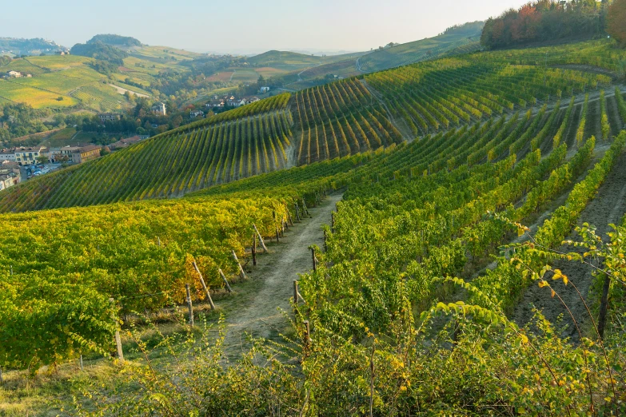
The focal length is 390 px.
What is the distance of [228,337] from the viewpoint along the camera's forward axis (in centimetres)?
1377

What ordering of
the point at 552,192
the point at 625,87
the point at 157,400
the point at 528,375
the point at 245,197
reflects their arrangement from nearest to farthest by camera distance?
the point at 528,375, the point at 157,400, the point at 552,192, the point at 245,197, the point at 625,87

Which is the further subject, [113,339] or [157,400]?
[113,339]

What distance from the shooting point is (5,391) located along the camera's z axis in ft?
35.8

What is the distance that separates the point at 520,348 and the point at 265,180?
5070 centimetres

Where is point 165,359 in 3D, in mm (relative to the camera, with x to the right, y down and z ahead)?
(-4438, 4546, 11789)

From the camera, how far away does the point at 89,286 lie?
1434cm

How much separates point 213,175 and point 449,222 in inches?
2277

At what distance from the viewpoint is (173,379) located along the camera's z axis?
11.1 m

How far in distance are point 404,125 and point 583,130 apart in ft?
105

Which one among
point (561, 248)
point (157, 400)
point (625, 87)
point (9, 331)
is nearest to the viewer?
point (157, 400)

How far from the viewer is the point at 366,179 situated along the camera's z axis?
40844 millimetres

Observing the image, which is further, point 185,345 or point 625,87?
point 625,87

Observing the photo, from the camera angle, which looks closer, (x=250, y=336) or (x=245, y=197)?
(x=250, y=336)

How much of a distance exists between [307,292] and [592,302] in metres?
9.53

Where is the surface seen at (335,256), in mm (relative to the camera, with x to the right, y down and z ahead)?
(1002, 2130, 17594)

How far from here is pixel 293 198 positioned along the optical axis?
31.8 m

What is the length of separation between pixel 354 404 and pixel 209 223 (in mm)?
16753

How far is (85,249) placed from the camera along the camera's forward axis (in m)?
20.2

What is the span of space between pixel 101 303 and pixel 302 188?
2676 cm

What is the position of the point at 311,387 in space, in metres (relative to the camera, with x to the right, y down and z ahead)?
(-0.03, 3.01, 6.61)

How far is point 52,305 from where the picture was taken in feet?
38.9

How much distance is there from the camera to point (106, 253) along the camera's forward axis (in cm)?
1912
